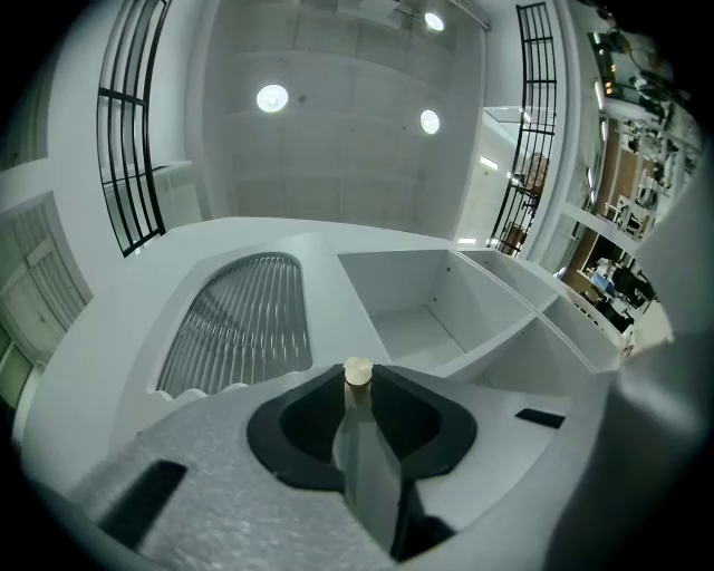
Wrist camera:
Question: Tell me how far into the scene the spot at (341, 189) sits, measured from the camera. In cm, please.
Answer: about 380.9 cm

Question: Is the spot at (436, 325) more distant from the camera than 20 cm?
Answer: yes

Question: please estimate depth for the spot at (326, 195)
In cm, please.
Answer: about 380.1 cm

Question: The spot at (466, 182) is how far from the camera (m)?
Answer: about 3.558 m

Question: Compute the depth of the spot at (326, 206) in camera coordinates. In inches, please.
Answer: about 155.9 in

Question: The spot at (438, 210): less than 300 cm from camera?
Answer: no

